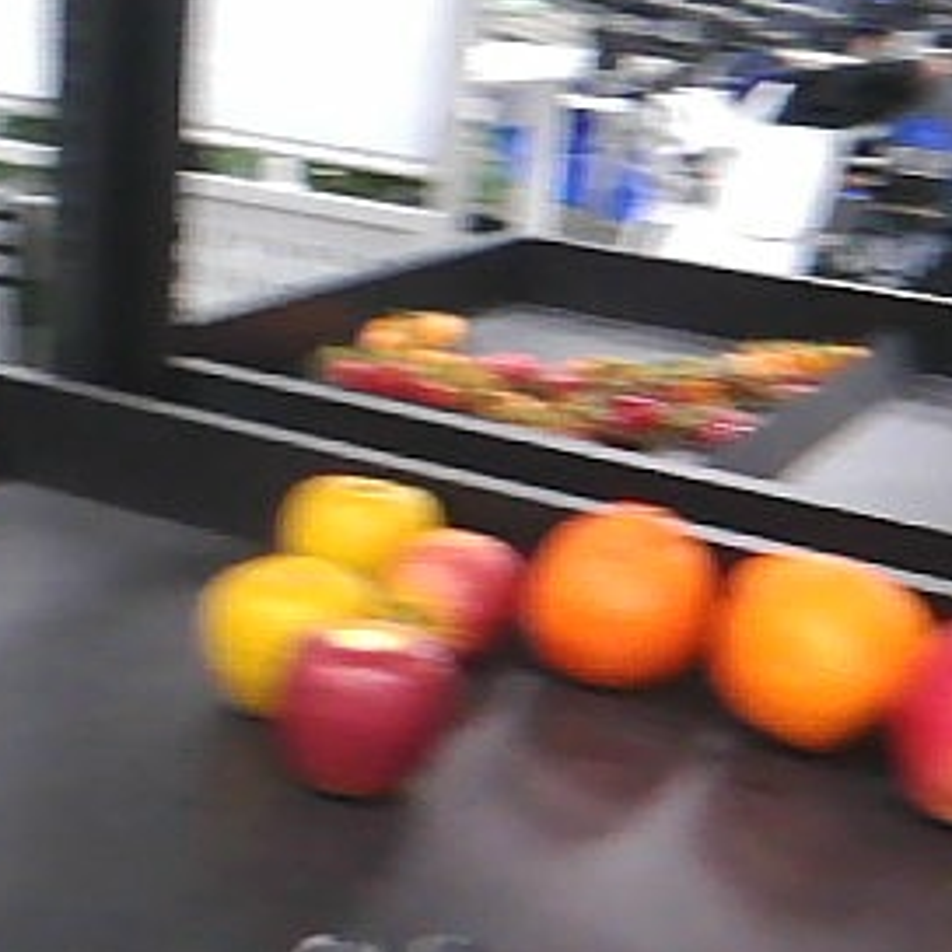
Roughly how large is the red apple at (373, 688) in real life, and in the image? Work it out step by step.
True size: about 7.9 cm
Edges: (339, 793), (395, 623)
Size in the image = sqrt((395 - 339)^2 + (793 - 623)^2) = 179 px
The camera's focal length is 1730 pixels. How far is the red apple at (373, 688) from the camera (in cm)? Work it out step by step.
Depth = focal length * true size / size in the image = 1730 * 7.9 / 179 = 76.4 cm
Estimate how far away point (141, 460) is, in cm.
111.4
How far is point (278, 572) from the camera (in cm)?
84.0
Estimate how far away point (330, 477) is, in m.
1.049
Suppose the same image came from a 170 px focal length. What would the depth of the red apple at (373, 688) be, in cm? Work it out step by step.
Depth = focal length * true size / size in the image = 170 * 7.9 / 179 = 7.5 cm
